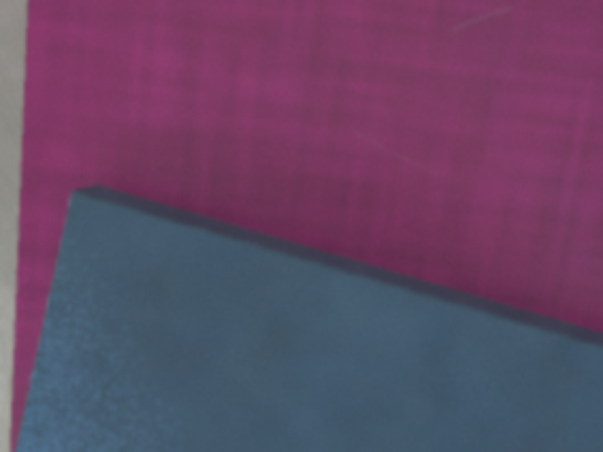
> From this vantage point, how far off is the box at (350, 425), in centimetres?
18.6 centimetres
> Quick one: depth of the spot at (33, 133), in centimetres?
20.0 centimetres
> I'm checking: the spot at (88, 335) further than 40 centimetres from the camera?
No
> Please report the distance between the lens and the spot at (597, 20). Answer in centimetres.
18.5 centimetres
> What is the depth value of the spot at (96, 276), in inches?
7.2 inches
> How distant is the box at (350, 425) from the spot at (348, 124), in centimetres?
9.1 centimetres
